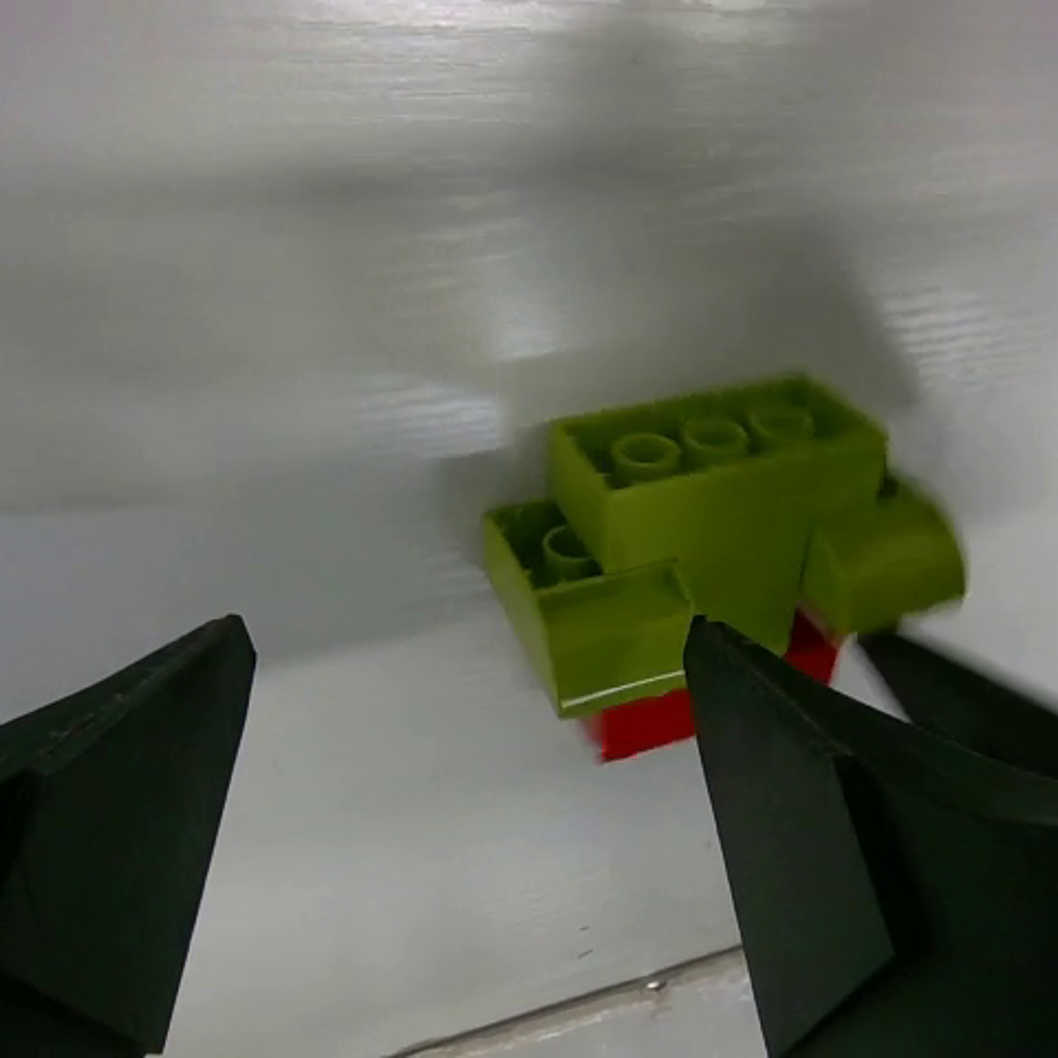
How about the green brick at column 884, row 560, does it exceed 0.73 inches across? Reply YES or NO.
YES
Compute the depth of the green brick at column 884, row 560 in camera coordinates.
About 7 inches
